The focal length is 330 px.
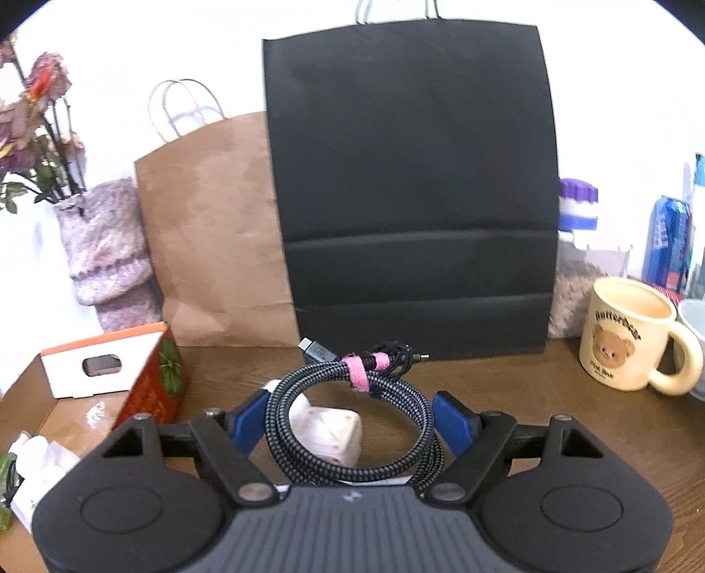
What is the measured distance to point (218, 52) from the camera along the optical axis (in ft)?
0.94

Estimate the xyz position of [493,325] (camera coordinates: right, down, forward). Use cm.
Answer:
(13.4, 0.8, 29.7)

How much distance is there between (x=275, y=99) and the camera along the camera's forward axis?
233 millimetres

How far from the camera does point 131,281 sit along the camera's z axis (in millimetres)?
347

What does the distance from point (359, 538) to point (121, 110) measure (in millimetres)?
561

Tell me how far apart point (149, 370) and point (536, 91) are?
0.41 metres

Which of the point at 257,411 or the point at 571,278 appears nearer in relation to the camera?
the point at 257,411

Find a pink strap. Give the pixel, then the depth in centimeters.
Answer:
(357,373), 15.5 centimeters

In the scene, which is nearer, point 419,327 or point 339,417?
point 339,417

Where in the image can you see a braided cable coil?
[353, 419]

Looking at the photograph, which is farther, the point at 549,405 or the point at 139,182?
the point at 139,182

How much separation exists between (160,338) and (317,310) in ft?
0.52

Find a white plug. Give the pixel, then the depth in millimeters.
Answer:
(328, 430), 208 millimeters

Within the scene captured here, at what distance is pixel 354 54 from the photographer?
0.21 meters

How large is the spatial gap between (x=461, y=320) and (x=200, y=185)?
0.31 metres

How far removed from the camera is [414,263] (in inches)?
11.09

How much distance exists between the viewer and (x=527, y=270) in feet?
0.89

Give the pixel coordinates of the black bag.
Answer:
(414, 190)

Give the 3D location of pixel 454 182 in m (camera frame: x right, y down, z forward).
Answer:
(0.084, -0.112, 0.249)

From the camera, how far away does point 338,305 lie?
0.31 m

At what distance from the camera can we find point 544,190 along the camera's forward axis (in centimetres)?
23.7
